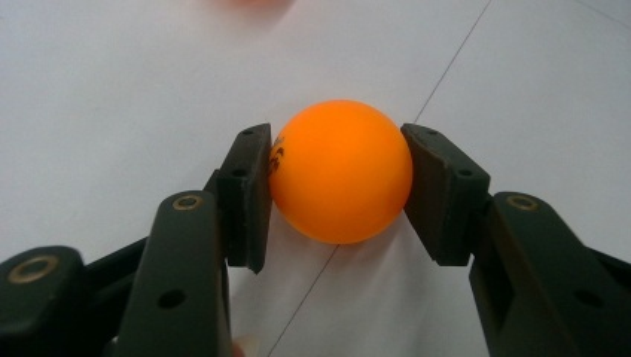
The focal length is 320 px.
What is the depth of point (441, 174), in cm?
7.7
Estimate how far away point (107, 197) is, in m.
0.11
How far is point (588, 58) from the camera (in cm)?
13.5
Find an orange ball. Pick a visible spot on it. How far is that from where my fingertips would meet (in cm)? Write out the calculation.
Where the fingertips would meet: at (329, 164), depth ≈ 10.8 cm
Orange ball: at (340, 159), depth ≈ 7.2 cm
Ahead = object depth − fingertip depth = 7.2 − 10.8 = -3.6 cm
Right of the fingertips ≈ 0.1 cm
Down from the fingertips ≈ 0.0 cm
Distance = √(ahead² + right² + down²) = √((-3.6)² + 0.1² + 0.0²) = 3.6 cm
